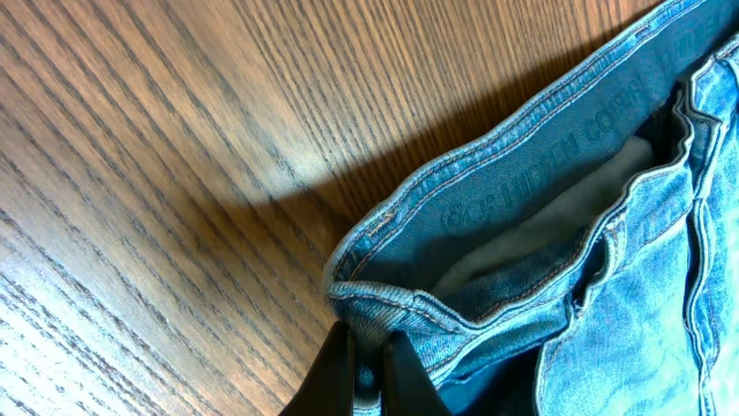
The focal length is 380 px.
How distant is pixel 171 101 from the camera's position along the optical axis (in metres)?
0.101

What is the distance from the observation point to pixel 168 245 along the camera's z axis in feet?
0.356

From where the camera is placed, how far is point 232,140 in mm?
110

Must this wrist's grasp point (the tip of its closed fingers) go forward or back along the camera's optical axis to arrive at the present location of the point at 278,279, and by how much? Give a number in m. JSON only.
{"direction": "forward", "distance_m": 0.030}

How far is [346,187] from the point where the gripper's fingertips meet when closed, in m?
0.054

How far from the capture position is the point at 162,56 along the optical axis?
98 millimetres

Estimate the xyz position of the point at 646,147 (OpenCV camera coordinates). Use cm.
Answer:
(12.6, -2.8, 17.0)

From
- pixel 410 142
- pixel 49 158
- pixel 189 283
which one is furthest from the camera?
pixel 410 142

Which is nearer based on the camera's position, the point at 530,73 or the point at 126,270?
the point at 126,270

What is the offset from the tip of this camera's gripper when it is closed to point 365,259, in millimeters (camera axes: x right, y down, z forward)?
(-1, -17, 29)

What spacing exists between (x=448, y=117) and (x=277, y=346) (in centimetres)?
10.3

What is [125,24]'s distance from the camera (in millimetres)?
94

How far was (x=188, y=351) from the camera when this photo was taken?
11.7 centimetres

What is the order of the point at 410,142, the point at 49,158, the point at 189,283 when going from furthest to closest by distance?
1. the point at 410,142
2. the point at 189,283
3. the point at 49,158

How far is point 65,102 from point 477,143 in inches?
4.98

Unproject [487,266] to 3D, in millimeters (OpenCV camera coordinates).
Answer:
(44, 22, 141)

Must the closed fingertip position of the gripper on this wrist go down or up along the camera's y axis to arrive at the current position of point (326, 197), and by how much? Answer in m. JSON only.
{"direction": "up", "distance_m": 0.038}

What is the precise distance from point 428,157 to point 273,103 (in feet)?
0.195

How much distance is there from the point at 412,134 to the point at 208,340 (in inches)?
3.83

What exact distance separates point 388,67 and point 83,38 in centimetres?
8.4

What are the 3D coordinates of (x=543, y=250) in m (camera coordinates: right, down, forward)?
(0.068, 0.016, 0.147)

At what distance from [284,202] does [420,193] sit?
0.047m

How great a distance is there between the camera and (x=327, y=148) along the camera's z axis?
12.3 centimetres

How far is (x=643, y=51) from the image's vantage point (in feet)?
0.555

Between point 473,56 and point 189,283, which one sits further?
point 473,56

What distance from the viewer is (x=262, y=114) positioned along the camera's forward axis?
0.368 feet

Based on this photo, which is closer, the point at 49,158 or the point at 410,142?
the point at 49,158
